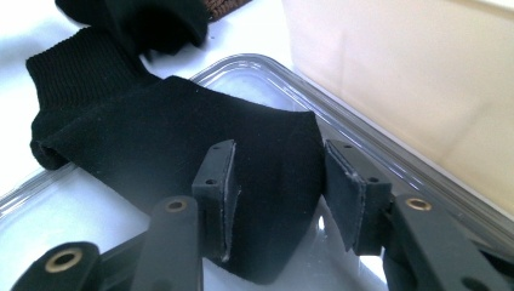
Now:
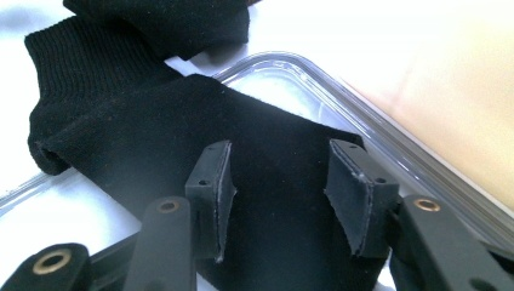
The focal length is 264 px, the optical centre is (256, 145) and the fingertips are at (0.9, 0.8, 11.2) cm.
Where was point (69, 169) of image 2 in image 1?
[67, 164]
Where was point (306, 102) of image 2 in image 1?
[270, 94]
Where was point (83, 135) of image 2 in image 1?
[76, 133]
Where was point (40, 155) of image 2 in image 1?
[41, 153]
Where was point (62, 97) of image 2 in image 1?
[58, 107]
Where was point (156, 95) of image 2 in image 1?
[140, 97]
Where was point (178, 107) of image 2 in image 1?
[159, 106]
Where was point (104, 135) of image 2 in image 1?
[95, 132]
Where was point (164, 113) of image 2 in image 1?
[146, 112]
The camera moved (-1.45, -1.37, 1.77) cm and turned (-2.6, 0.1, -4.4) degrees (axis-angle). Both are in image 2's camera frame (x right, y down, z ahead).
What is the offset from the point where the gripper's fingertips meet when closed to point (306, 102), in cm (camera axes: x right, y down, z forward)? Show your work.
In image 1: (270, 94)
Lens distortion: small
Corrected for the turn = (270, 94) rotated by (2.6, -0.1, 4.4) degrees = (274, 83)
Shift in x = 274 - 306 = -32 px
Pixels from centre = 274 - 256 = 18 px
Depth = (focal length * move right - pixels from centre * move ahead) / shift = (264 * (-1.45) - 18 * 1.77) / (-32) = (-382.8 - 31.86) / (-32) = -414.66 / (-32) = 13.0 cm
Right of the camera = (x - centre x) * depth / focal length = (306 - 256) * 13.0 / 264 = 2.5 cm
Down from the camera = (y - centre y) * depth / focal length = (102 - 145) * 13.0 / 264 = -2.1 cm
Offset = (right, down, depth) - fingertips = (2.5, -2.1, 13.0) - (0.9, 0.8, 11.2) = (1.6, -2.9, 1.8) cm
If I closed now, would that point be between the fingertips? no
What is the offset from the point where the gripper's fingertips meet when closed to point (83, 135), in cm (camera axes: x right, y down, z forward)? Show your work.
In image 1: (76, 133)
Lens distortion: small
Corrected for the turn = (76, 133) rotated by (2.6, -0.1, 4.4) degrees = (76, 107)
Shift in y = 107 - 135 = -28 px
Pixels from centre = 107 - 145 = -38 px
Depth = (focal length * move down - pixels from centre * move ahead) / shift = (264 * (-1.37) - (-38) * 1.77) / (-28) = (-361.68 - (-67.26)) / (-28) = -294.42 / (-28) = 10.5 cm
Right of the camera = (x - centre x) * depth / focal length = (83 - 256) * 10.5 / 264 = -6.9 cm
Down from the camera = (y - centre y) * depth / focal length = (135 - 145) * 10.5 / 264 = -0.4 cm
Offset = (right, down, depth) - fingertips = (-6.9, -0.4, 10.5) - (0.9, 0.8, 11.2) = (-7.8, -1.2, -0.7) cm
If I closed now, would that point be between the fingertips? no
